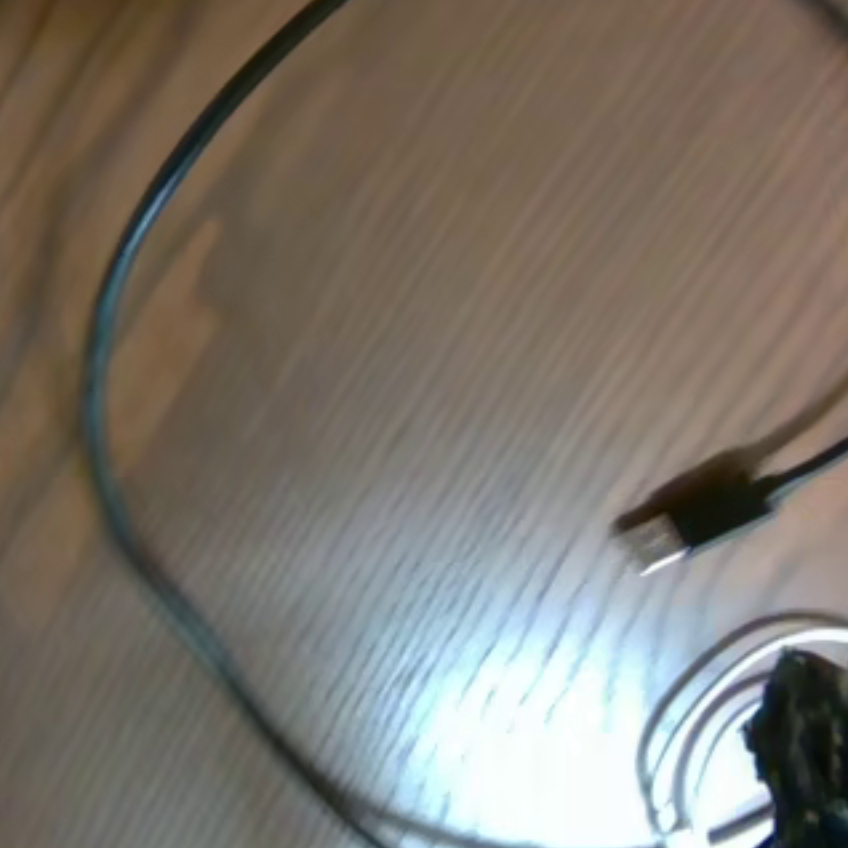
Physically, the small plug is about 4.2cm in length.
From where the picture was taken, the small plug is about 24.5cm away.
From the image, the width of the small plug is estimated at 2.1cm.
